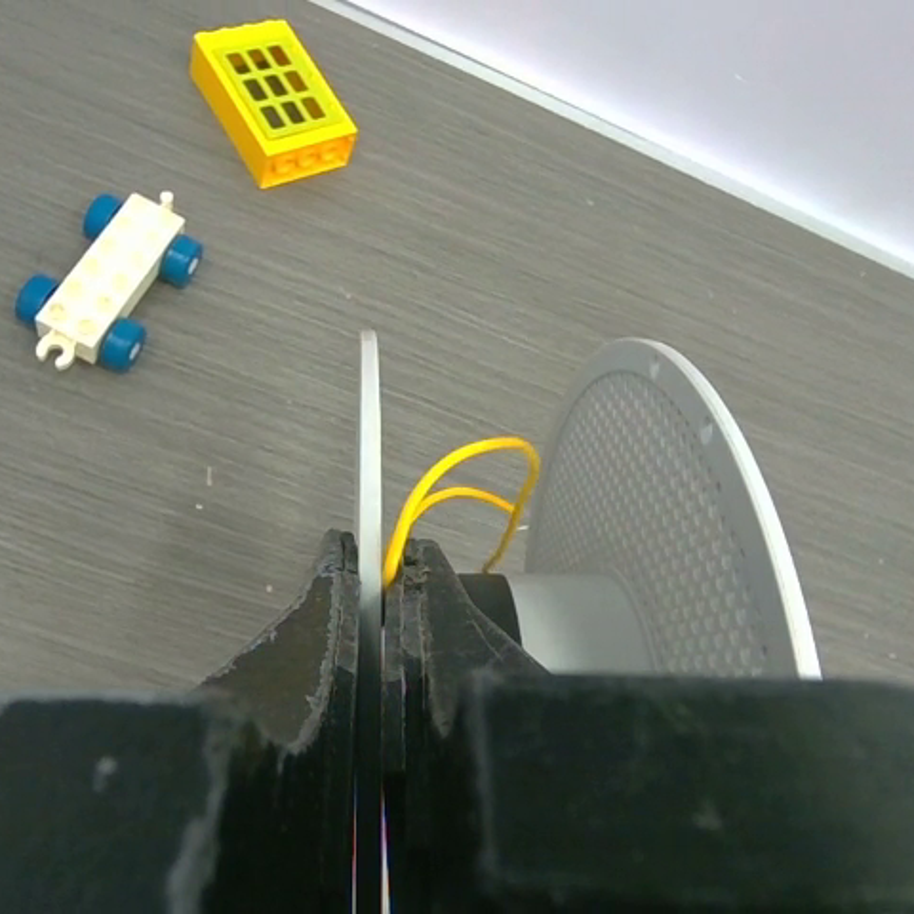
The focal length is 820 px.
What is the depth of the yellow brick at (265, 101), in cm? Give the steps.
Actual size ≈ 7.0 cm
Edges: (223, 128), (317, 70)
Size in the image = √((317 − 223)² + (128 − 70)²) = 110 px
Depth = focal length × actual size ÷ size in the image = 820 × 7.0 ÷ 110 = 52.2 cm
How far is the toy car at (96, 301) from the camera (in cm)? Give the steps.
Actual size ≈ 10.4 cm
Edges: (51, 357), (172, 210)
Size in the image = √((172 − 51)² + (357 − 210)²) = 190 px
Depth = focal length × actual size ÷ size in the image = 820 × 10.4 ÷ 190 = 44.9 cm
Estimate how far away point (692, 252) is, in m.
0.604
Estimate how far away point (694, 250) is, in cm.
60.4
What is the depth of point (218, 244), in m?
0.487
